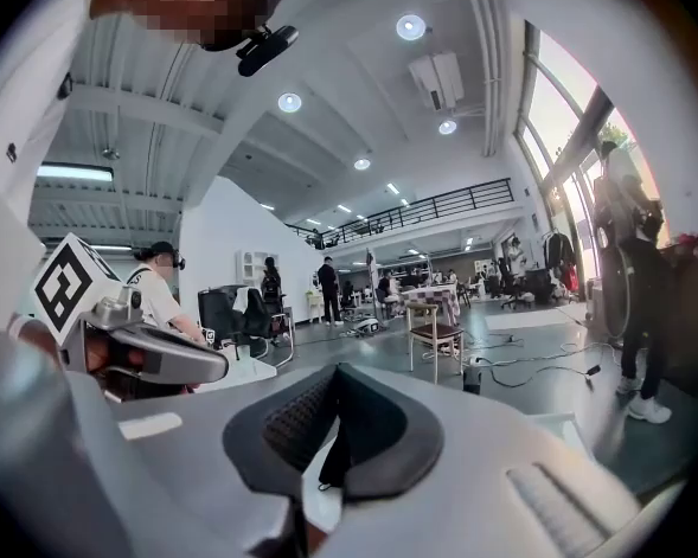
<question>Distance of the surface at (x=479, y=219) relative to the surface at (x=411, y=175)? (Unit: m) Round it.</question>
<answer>2.5 m</answer>
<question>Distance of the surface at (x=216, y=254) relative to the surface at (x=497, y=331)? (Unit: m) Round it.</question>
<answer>4.7 m</answer>
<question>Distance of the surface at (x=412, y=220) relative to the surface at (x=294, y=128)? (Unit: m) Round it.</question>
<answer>4.5 m</answer>
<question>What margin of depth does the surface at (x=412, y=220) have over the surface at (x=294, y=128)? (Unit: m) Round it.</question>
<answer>2.0 m</answer>
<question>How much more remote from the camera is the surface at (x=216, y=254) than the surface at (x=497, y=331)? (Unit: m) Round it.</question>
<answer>0.5 m</answer>
